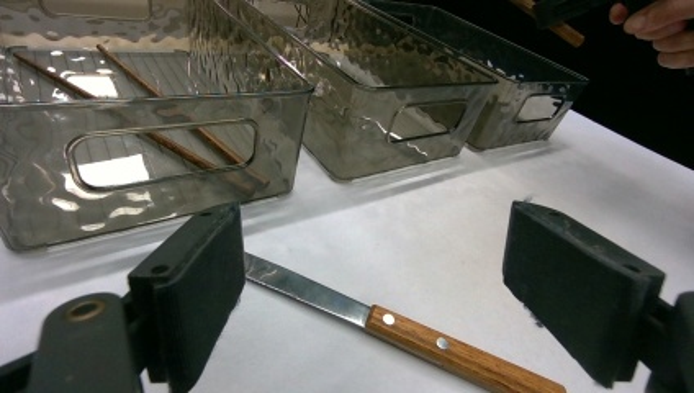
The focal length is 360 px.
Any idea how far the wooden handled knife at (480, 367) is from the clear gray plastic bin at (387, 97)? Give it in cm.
16.3 centimetres or so.
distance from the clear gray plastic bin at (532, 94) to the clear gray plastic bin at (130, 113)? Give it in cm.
Roughly 34.1 centimetres.
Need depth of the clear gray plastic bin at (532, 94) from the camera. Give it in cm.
34.2 centimetres.
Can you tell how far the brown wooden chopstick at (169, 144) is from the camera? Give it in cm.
24.4 centimetres or so.
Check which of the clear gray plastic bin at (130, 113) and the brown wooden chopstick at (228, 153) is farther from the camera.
the brown wooden chopstick
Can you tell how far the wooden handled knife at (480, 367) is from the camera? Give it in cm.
Somewhere near 16.2 centimetres.
